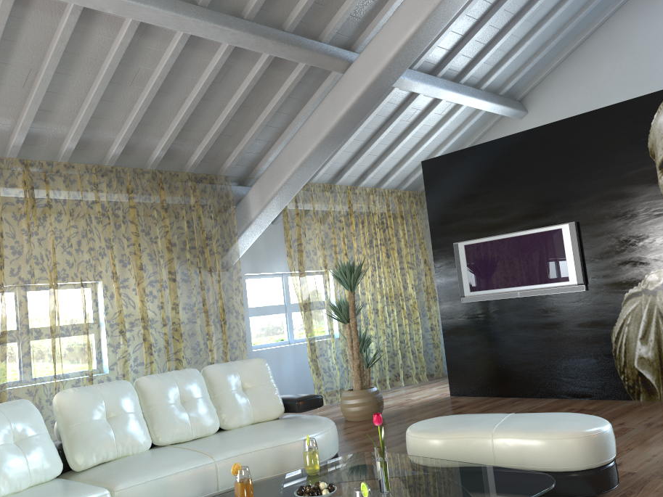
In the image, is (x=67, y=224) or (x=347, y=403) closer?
(x=347, y=403)

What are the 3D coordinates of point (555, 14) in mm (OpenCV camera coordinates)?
(2376, -2485, 6872)

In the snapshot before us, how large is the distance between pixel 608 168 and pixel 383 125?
2595mm

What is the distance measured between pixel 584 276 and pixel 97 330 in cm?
771

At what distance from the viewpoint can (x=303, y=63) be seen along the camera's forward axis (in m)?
5.54

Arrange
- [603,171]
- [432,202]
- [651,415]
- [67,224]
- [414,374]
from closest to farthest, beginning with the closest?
[651,415] → [603,171] → [432,202] → [67,224] → [414,374]

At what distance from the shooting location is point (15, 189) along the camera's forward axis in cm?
1001

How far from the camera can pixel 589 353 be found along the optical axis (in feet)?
19.4

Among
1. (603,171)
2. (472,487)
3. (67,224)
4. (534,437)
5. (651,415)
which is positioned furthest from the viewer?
(67,224)

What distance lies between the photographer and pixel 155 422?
368cm

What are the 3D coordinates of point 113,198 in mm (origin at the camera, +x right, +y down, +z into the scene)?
(-3640, -837, 10720)

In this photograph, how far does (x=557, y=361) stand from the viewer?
612 centimetres

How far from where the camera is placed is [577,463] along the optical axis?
124 inches

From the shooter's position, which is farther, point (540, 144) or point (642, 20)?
point (642, 20)

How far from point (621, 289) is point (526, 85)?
333cm

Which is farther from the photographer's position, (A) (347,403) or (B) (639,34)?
(B) (639,34)

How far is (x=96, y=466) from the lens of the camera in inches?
132

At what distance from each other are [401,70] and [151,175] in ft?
20.0

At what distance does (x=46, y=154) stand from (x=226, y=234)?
648 centimetres

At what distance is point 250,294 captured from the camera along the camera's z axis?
7.98 m

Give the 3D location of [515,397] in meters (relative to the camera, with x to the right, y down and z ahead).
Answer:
(1.83, 1.48, 6.44)

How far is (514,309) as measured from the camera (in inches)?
253

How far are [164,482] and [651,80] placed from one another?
6.56 m
